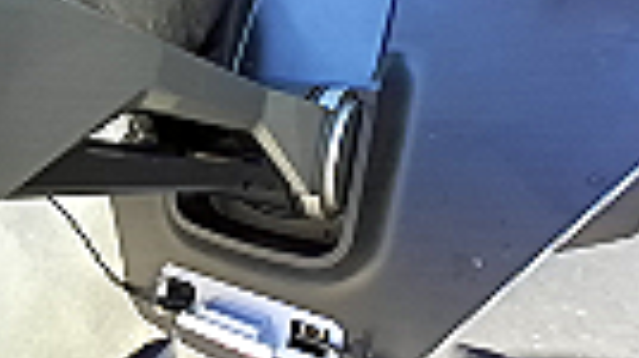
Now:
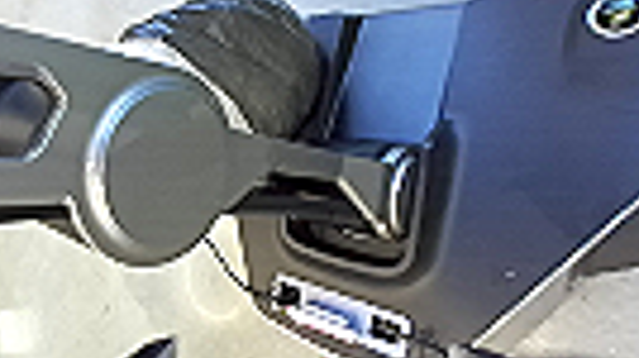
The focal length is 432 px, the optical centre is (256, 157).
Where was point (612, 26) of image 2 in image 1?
out of view
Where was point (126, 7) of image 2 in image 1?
out of view
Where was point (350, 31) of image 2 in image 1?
out of view
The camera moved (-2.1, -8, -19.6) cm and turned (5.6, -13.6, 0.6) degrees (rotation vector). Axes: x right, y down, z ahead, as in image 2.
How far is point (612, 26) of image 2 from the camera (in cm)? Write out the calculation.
Same point in image 1: out of view, so can't triangulate
Depth by eye ~ 45.6 cm
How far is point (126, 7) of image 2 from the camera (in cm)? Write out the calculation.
Same point in image 1: out of view, so can't triangulate
Depth by eye ~ 157.8 cm
